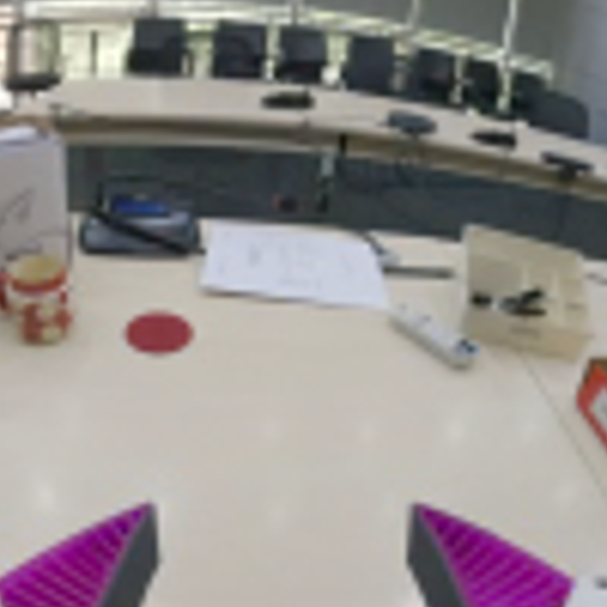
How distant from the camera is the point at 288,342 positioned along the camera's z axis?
709 millimetres

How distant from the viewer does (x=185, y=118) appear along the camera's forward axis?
1864mm

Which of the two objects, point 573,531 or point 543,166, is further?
point 543,166

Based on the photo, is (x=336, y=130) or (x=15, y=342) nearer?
(x=15, y=342)

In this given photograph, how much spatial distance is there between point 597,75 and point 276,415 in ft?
14.708

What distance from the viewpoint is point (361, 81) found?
4.896 m

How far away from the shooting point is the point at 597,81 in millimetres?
3689

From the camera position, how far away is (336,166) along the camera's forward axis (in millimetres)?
2324

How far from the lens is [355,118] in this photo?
2105 millimetres

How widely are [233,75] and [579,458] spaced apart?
13.997 feet

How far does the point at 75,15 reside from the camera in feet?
13.633

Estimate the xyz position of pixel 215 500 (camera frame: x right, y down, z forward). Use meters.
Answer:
(-0.083, 0.187, 0.475)

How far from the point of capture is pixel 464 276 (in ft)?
2.658

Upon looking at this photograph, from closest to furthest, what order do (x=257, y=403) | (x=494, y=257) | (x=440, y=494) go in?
(x=440, y=494) → (x=257, y=403) → (x=494, y=257)

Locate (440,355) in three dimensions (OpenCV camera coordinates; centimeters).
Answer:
(19.1, 7.1, 72.3)

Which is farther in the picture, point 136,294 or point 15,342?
point 136,294

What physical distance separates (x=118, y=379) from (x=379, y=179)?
6.621 ft

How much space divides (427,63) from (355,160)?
3.420 metres

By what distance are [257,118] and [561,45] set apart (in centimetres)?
359.9

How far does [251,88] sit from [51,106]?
1.059 meters

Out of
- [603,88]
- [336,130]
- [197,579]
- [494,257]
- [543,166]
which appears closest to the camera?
[197,579]

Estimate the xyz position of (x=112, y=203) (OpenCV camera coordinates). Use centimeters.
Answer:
(-34.6, -18.3, 90.8)

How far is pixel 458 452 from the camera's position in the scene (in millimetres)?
574
